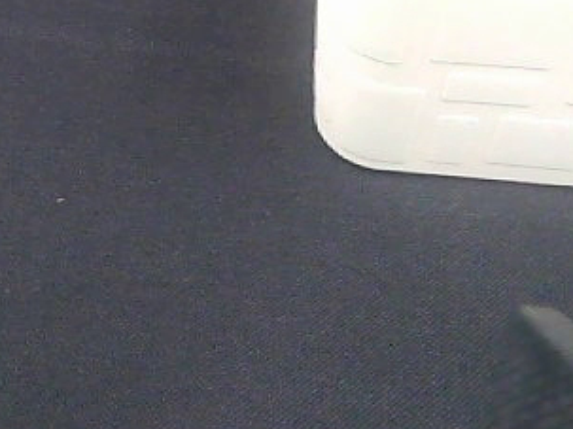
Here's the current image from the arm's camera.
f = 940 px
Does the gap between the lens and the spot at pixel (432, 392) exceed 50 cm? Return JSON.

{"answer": false}

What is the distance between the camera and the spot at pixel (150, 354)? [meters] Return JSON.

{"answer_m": 0.375}

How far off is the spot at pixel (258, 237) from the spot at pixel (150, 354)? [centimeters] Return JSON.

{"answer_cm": 6.9}

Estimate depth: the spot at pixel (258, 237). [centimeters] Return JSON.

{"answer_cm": 40.7}

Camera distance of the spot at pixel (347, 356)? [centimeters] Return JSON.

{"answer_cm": 38.1}

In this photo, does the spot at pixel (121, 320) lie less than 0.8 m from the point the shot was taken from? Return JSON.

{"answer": true}

